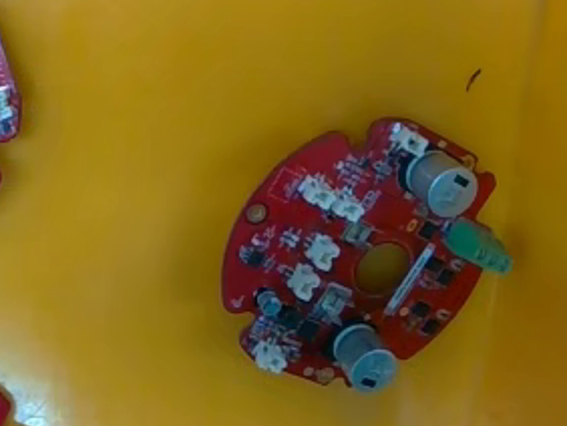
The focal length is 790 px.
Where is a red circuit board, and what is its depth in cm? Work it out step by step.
Position in the image: (364, 195)
Edge pixels: (296, 373), (420, 125)
Size in the image = √((420 - 296)² + (373 - 125)²) = 277 px
True size ≈ 9.1 cm
Distance from the camera = focal length × true size / size in the image = 790 × 9.1 / 277 = 26.0 cm
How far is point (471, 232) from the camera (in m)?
0.251
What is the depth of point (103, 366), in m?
0.262
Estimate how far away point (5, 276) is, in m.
0.250
